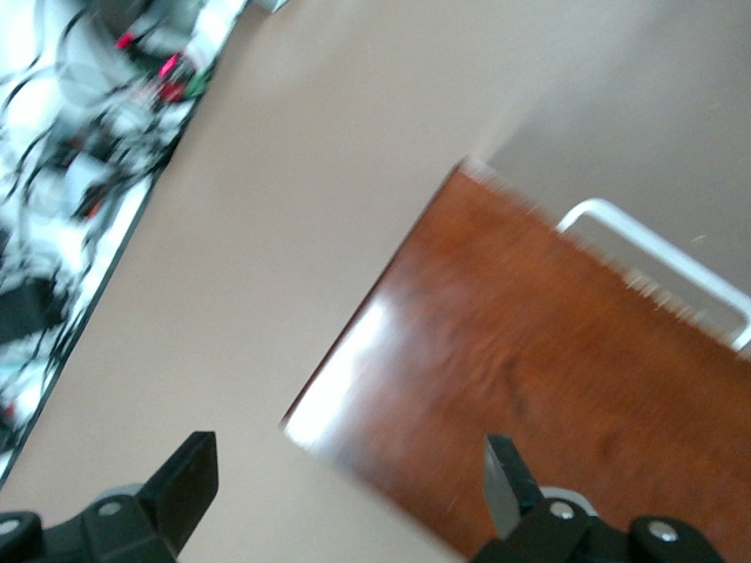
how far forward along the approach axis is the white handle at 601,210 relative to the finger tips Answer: 347 mm
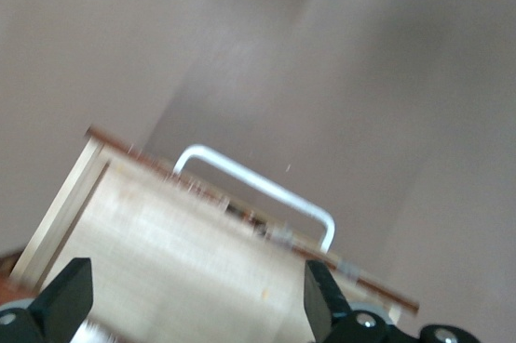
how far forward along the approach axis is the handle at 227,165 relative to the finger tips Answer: 337 mm
